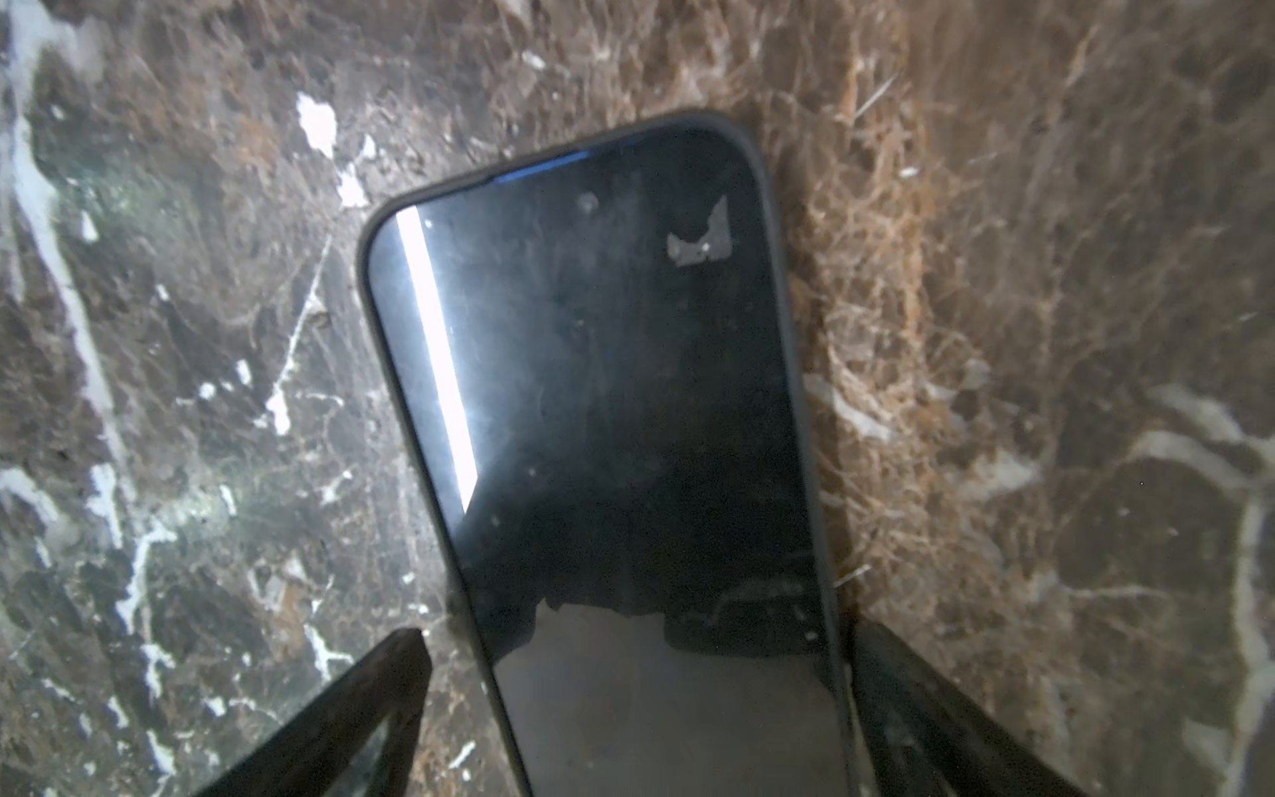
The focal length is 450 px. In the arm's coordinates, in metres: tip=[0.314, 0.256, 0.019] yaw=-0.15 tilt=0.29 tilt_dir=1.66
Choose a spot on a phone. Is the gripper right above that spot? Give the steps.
Phone: at (578, 289)
Going straight down, the gripper lands at: (632, 649)
Gap right in the image ~ -0.009 m
Gap up in the image ~ 0.069 m
Image right, in the arm's axes = (cos(yaw), sin(yaw)) = (cos(-0.15), sin(-0.15)) = (0.989, -0.149)
Image up, in the arm's axes = (-sin(yaw), cos(yaw)) = (0.149, 0.989)
Move = gap right * image right + gap up * image up = -0.009 * (0.989, -0.149) + 0.069 * (0.149, 0.989) = (0.001, 0.070) m
Goal = tip + move = (0.314, 0.256) + (0.001, 0.070) = (0.315, 0.326) m
Length of the move = sqrt(0.001**2 + 0.070**2) = 0.070 m
Lined up (within 0.02 m)? 0.070 >= 0.02, so no
